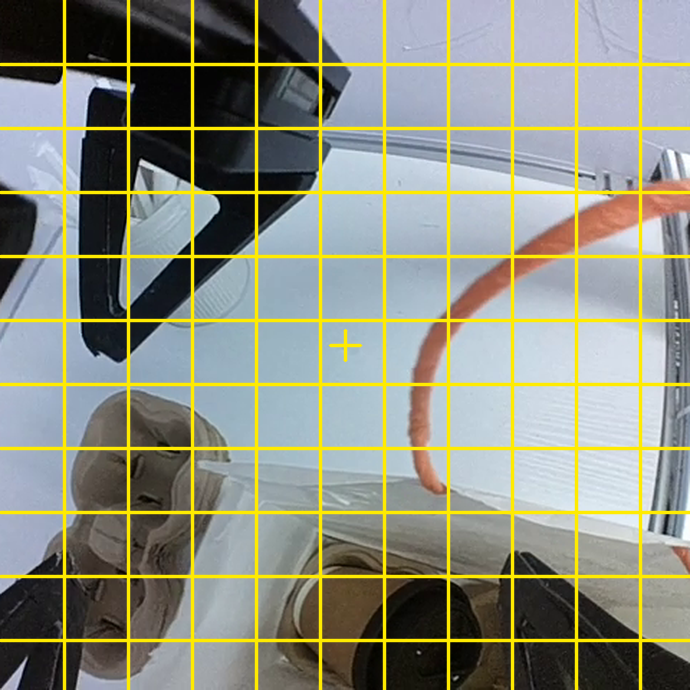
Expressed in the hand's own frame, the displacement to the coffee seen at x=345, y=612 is 29 mm right, 164 mm down and 99 mm forward.
